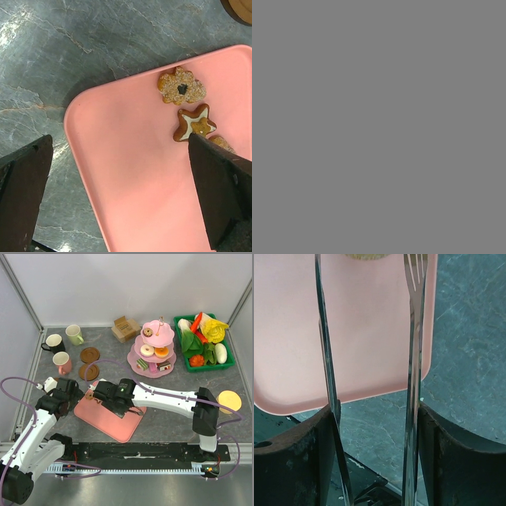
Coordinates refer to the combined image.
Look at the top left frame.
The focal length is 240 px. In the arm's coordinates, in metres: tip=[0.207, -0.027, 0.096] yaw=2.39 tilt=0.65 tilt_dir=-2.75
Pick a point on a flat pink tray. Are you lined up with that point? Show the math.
Flat pink tray: at (155, 171)
Going straight down, the gripper lands at: (93, 108)
Offset right in the image ≈ 0.069 m
Offset up in the image ≈ -0.081 m
Image right, in the arm's axes = (cos(yaw), sin(yaw)) = (cos(2.39), sin(2.39)) = (-0.731, 0.683)
Image up, in the arm's axes = (-sin(yaw), cos(yaw)) = (-0.683, -0.731)
Move = offset right * image right + offset up * image up = 0.069 * (-0.731, 0.683) + (-0.081) * (-0.683, -0.731) = (0.005, 0.106) m
Target = tip + move = (0.207, -0.027) + (0.005, 0.106) = (0.212, 0.079) m
Distance to move = sqrt(0.005^2 + 0.106^2) = 0.106 m
Lined up (within 0.02 m)? 0.106 >= 0.02, so no
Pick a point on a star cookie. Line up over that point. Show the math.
Star cookie: at (195, 124)
Going straight down, the gripper lands at: (93, 108)
Offset right in the image ≈ 0.106 m
Offset up in the image ≈ -0.023 m
Image right, in the arm's axes = (cos(yaw), sin(yaw)) = (cos(2.39), sin(2.39)) = (-0.731, 0.683)
Image up, in the arm's axes = (-sin(yaw), cos(yaw)) = (-0.683, -0.731)
Move = offset right * image right + offset up * image up = 0.106 * (-0.731, 0.683) + (-0.023) * (-0.683, -0.731) = (-0.062, 0.089) m
Target = tip + move = (0.207, -0.027) + (-0.062, 0.089) = (0.145, 0.062) m
Distance to move = sqrt((-0.062)^2 + 0.089^2) = 0.108 m
Already lined up (within 0.02 m)? 0.108 >= 0.02, so no
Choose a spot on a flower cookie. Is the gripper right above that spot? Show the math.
Flower cookie: at (181, 87)
Going straight down, the gripper lands at: (93, 108)
Offset right in the image ≈ 0.088 m
Offset up in the image ≈ 0.018 m
Image right, in the arm's axes = (cos(yaw), sin(yaw)) = (cos(2.39), sin(2.39)) = (-0.731, 0.683)
Image up, in the arm's axes = (-sin(yaw), cos(yaw)) = (-0.683, -0.731)
Move = offset right * image right + offset up * image up = 0.088 * (-0.731, 0.683) + 0.018 * (-0.683, -0.731) = (-0.077, 0.047) m
Target = tip + move = (0.207, -0.027) + (-0.077, 0.047) = (0.130, 0.020) m
Distance to move = sqrt((-0.077)^2 + 0.047^2) = 0.090 m
Lined up (within 0.02 m)? 0.090 >= 0.02, so no
